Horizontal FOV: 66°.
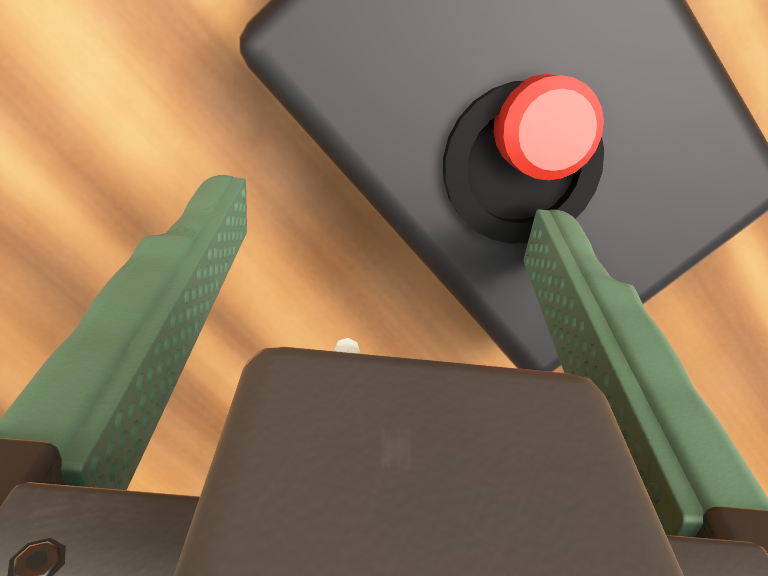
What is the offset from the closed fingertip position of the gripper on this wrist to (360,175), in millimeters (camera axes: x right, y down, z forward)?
(-8, -12, -3)

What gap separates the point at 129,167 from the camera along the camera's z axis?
0.192 metres

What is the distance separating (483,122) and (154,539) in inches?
5.10

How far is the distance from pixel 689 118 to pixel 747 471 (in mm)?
111

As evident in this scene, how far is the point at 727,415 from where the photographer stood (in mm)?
246

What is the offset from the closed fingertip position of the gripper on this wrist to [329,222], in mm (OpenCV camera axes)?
(-20, -3, 36)

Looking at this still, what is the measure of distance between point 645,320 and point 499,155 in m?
0.065

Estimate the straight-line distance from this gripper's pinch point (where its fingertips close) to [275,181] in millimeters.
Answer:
50

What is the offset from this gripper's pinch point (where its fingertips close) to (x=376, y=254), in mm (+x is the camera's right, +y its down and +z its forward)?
(-4, 7, 41)

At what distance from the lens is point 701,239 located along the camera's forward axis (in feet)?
0.586

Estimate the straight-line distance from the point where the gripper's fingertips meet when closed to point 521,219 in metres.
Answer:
0.038

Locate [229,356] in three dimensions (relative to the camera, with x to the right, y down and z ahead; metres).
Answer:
(-0.057, 0.025, 0.219)

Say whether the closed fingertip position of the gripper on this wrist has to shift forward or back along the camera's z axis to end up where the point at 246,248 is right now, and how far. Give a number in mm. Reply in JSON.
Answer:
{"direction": "forward", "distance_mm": 37}

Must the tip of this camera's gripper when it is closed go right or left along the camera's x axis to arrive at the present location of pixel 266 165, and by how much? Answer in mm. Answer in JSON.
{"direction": "left", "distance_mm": 40}

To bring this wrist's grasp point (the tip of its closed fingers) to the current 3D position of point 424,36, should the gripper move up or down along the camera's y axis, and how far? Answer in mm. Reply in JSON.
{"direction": "up", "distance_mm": 45}

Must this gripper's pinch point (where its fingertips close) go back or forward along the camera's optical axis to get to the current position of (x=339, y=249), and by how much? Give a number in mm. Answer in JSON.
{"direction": "forward", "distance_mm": 40}

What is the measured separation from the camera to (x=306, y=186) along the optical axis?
198mm

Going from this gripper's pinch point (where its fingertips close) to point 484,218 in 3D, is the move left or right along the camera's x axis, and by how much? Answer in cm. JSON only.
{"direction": "right", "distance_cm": 2.6}

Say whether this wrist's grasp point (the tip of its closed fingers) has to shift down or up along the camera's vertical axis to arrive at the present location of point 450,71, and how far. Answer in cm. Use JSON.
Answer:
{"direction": "up", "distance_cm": 3.8}

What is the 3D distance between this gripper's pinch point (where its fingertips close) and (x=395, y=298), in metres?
0.053
